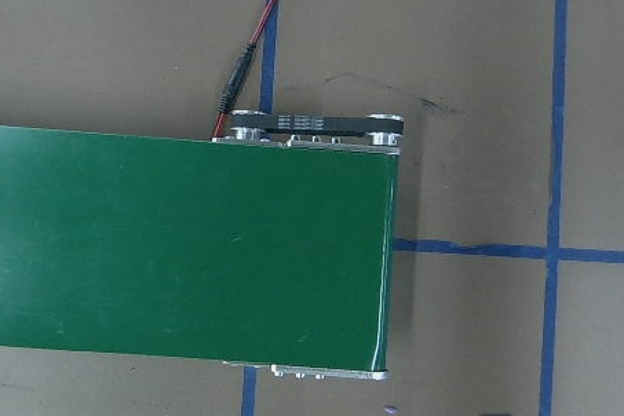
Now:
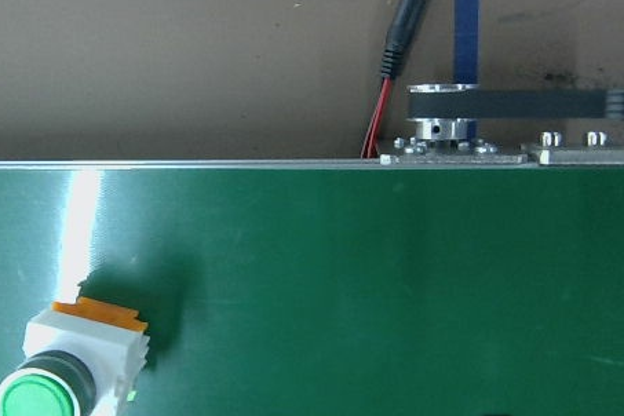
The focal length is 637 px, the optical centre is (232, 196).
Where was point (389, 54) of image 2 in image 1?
[224, 98]
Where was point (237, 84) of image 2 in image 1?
[138, 108]
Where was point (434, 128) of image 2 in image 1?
[243, 133]
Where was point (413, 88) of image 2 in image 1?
[233, 112]
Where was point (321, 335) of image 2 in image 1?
[174, 232]
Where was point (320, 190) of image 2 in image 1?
[180, 152]
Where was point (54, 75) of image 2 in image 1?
[25, 91]
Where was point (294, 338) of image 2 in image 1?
[159, 233]
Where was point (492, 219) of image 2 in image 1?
[264, 173]
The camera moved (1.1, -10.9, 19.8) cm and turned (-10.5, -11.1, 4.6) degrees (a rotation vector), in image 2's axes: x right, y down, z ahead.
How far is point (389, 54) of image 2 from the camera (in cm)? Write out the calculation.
Same point in image 1: (224, 98)
Lens distortion: small
With the camera's turn undone = (224, 98) rotated by (10.5, 11.1, -4.6) degrees = (338, -33)
Parallax in y = -33 - 54 = -87 px
Pixels from centre = -33 - 196 = -229 px
Depth = (focal length * move down - pixels from centre * move ahead) / parallax = (637 * (-10.9) - (-229) * 19.8) / (-87) = (-6943.3 - (-4534.2)) / (-87) = -2409.1 / (-87) = 27.7 cm
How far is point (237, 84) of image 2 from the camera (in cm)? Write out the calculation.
Same point in image 1: (138, 108)
Lens distortion: small
With the camera's turn undone = (138, 108) rotated by (10.5, 11.1, -4.6) degrees = (249, -11)
Parallax in y = -11 - 84 = -95 px
Pixels from centre = -11 - 196 = -207 px
Depth = (focal length * move down - pixels from centre * move ahead) / parallax = (637 * (-10.9) - (-207) * 19.8) / (-95) = (-6943.3 - (-4098.6)) / (-95) = -2844.7 / (-95) = 29.9 cm
